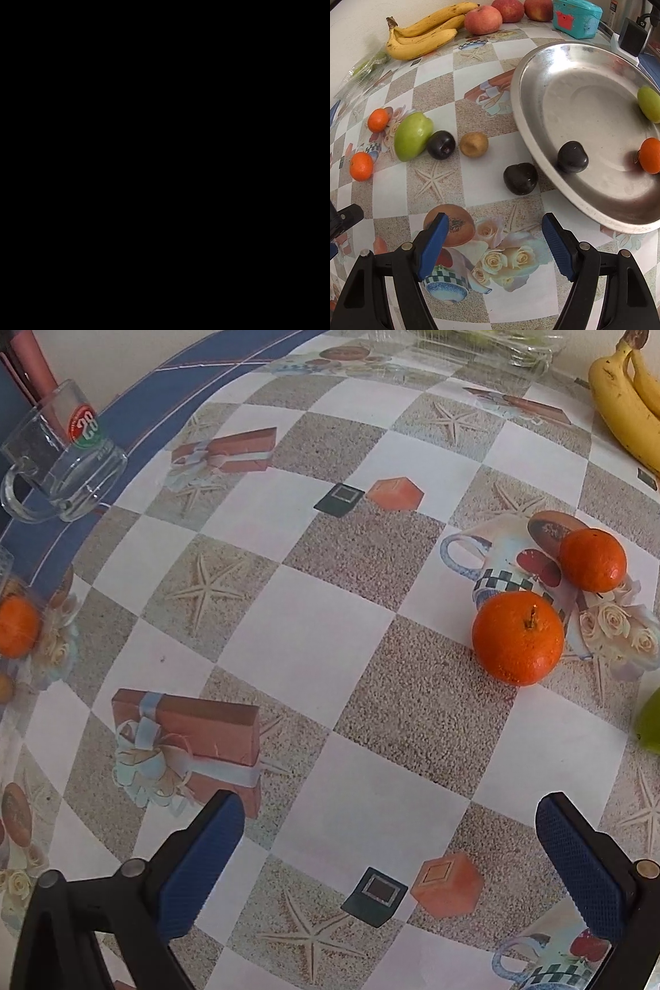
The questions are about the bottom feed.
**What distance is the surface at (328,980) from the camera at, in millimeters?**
113 millimeters

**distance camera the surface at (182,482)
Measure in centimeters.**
22.0 centimeters

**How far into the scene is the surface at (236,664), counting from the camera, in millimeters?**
167 millimeters

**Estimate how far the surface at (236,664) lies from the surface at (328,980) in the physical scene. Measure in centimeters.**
15.9 centimeters

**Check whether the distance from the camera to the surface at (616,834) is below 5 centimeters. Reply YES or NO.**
NO

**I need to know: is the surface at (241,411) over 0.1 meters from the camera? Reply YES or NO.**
YES

